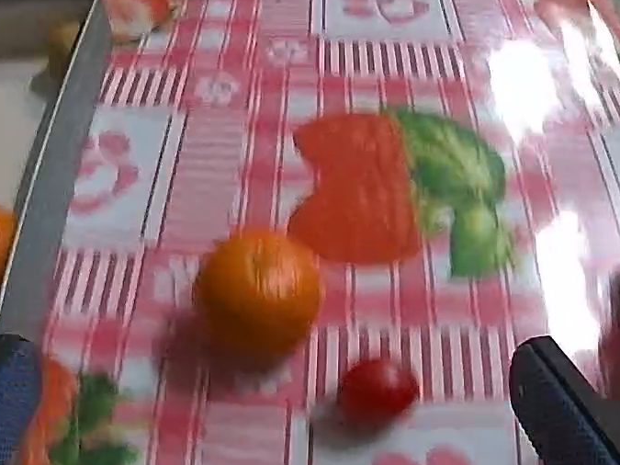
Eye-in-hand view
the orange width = 1.4 inches.
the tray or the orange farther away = The tray.
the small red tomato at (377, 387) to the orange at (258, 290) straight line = 1.7 inches.
